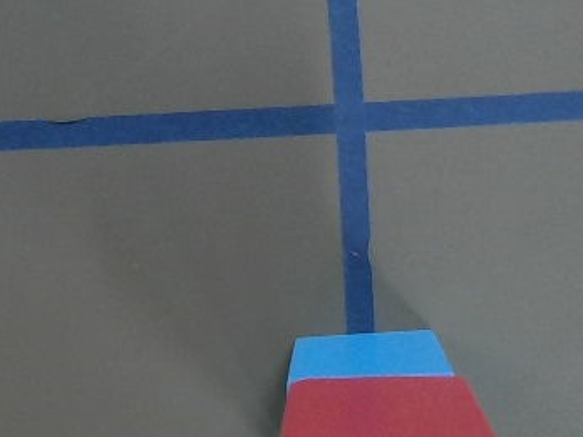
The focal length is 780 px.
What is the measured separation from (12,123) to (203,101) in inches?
2.56

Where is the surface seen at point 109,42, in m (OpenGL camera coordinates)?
(-0.061, 0.059, -0.265)

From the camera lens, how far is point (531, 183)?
0.261 m

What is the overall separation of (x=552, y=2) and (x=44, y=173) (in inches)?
7.15

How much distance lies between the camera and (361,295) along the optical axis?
0.270m

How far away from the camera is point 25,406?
0.927 ft

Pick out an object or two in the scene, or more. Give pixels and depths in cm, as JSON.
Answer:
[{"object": "red block", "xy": [387, 419], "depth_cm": 19.4}, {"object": "blue block", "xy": [371, 357], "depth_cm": 24.2}]

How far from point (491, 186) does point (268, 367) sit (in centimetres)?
10.0

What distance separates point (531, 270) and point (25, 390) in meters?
0.181

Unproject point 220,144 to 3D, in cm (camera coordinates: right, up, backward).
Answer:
(-2.4, 2.5, -26.7)

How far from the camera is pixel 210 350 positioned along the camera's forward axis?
0.276m

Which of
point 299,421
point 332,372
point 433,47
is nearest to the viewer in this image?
point 299,421

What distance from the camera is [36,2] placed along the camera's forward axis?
265mm

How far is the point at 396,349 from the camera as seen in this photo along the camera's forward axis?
0.812 ft

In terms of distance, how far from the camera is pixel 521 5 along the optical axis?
25.4 cm

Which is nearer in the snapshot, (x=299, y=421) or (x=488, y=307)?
(x=299, y=421)

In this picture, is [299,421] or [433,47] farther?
[433,47]

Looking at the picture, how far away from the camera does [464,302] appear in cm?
26.8
